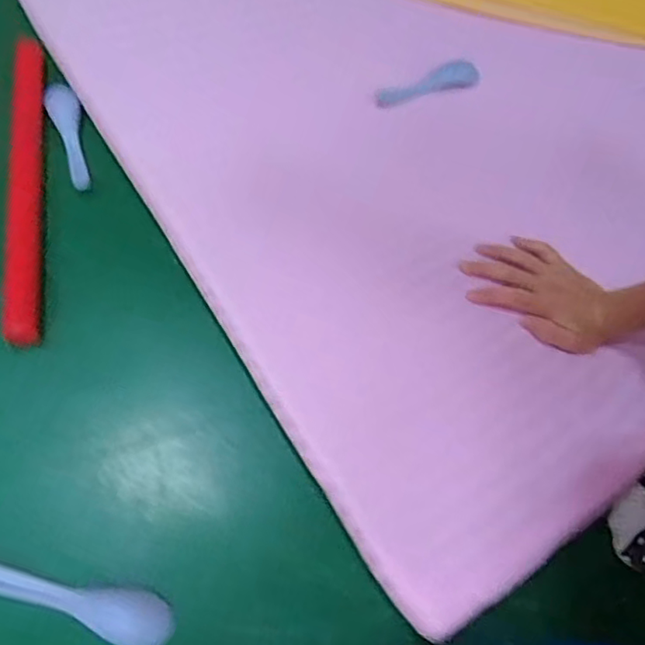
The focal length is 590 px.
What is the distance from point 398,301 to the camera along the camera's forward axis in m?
0.568

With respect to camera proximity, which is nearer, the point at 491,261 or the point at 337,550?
the point at 337,550

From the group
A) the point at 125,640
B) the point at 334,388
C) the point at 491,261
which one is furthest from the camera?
the point at 491,261

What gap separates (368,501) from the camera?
0.468 m

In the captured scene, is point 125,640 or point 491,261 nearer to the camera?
point 125,640

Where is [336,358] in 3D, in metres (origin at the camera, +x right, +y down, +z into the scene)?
(0.012, 0.032, 0.527)

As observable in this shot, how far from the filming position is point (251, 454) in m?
0.500

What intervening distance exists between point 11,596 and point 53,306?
0.246m

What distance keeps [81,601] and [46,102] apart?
49.3cm

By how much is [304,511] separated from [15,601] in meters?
0.221

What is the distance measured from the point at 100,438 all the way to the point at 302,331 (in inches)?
7.65

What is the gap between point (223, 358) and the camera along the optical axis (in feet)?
1.732

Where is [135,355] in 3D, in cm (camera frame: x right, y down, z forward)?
(-16.9, 3.0, 53.4)

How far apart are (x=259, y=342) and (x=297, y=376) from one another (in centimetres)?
4.5

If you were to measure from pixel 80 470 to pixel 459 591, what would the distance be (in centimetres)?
31.2

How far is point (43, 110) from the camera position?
2.043 feet

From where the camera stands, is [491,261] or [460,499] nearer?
[460,499]

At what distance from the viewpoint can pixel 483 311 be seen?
567mm

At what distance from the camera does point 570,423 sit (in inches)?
20.27

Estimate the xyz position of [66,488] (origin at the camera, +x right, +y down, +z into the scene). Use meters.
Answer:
(-0.208, 0.134, 0.485)

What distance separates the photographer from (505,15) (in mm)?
771

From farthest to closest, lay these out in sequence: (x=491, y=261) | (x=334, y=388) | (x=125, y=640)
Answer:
(x=491, y=261), (x=334, y=388), (x=125, y=640)

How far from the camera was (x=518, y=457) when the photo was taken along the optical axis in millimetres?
499
